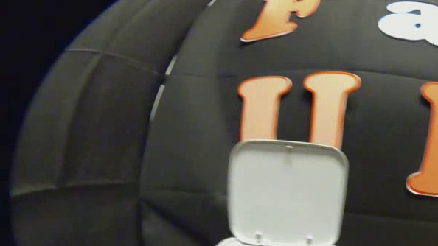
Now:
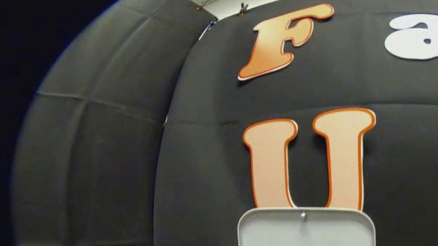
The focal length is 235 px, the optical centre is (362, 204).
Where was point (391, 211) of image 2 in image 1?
[362, 158]
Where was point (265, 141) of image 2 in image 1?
[258, 93]
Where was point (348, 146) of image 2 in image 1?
[332, 102]
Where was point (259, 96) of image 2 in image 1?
[259, 56]
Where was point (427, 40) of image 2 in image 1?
[418, 24]
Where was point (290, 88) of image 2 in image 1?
[289, 51]
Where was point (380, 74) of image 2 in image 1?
[370, 48]
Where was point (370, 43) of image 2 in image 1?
[367, 20]
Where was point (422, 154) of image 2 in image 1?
[394, 116]
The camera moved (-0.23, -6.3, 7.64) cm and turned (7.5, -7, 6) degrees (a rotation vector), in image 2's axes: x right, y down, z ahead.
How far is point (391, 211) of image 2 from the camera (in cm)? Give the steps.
In image 1: (362, 158)
Lens distortion: too large to triangulate
Depth by eye ≈ 48.5 cm
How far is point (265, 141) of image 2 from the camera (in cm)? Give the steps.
In image 1: (258, 93)
Lens distortion: too large to triangulate
Depth by eye ≈ 50.6 cm
